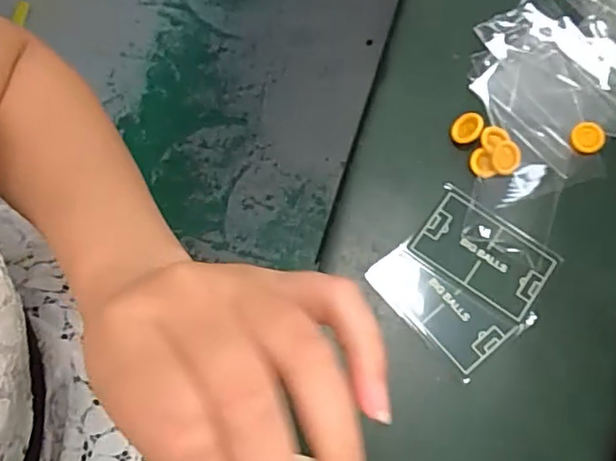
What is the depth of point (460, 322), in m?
0.34
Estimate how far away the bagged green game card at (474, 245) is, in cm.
35.0
